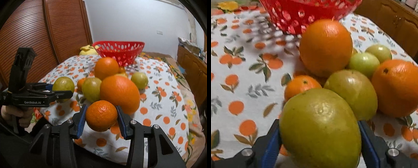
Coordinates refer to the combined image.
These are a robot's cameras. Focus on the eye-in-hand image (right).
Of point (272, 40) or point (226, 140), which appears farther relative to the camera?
point (272, 40)

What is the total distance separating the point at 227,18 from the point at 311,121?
379mm

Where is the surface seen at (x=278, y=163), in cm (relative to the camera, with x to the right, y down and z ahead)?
(-3.8, 8.2, 13.8)

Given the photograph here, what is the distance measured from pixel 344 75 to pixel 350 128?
0.083m

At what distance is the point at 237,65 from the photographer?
219 millimetres

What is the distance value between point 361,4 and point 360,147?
2.163 m

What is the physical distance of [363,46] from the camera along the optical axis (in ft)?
1.104

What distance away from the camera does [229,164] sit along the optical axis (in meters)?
0.067

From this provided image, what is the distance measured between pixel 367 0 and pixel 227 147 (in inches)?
82.96

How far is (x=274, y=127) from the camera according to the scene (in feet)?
0.339

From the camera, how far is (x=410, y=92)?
0.153 meters

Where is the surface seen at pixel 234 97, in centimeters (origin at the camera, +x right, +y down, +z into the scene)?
(-10.6, 1.7, 18.0)

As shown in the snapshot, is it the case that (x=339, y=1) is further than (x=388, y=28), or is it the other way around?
(x=388, y=28)

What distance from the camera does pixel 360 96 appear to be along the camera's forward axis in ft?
0.497

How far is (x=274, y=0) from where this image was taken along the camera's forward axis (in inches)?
8.47

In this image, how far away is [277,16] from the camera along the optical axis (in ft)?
0.851

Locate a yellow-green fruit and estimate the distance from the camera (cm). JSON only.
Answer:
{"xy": [319, 132], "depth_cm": 8.2}

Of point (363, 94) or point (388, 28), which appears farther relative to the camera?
point (388, 28)
